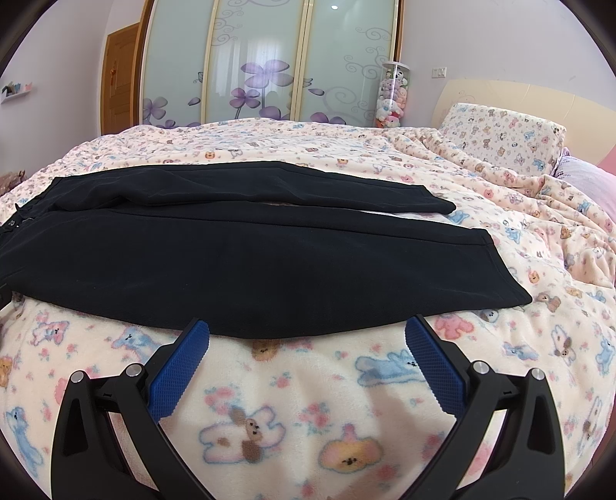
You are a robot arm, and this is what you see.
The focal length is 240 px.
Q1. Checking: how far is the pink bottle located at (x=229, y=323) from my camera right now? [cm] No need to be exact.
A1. not in view

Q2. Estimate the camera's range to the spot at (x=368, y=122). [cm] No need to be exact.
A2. 198 cm

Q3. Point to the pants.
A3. (x=238, y=261)

